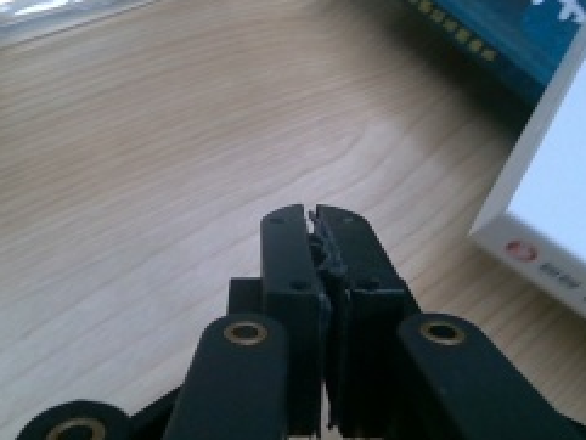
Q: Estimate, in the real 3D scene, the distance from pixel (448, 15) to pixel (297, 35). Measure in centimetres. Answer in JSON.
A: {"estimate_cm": 5.0}
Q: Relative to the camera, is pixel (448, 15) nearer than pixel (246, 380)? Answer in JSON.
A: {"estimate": false}
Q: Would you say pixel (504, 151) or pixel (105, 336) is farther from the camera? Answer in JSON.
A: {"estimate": "pixel (504, 151)"}
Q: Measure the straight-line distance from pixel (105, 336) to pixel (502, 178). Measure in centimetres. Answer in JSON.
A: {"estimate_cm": 10.5}
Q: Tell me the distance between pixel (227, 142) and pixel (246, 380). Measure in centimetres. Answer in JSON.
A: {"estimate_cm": 10.7}
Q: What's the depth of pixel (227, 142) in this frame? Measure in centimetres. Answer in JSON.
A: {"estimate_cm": 16.0}
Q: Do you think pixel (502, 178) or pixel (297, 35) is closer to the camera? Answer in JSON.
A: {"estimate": "pixel (502, 178)"}
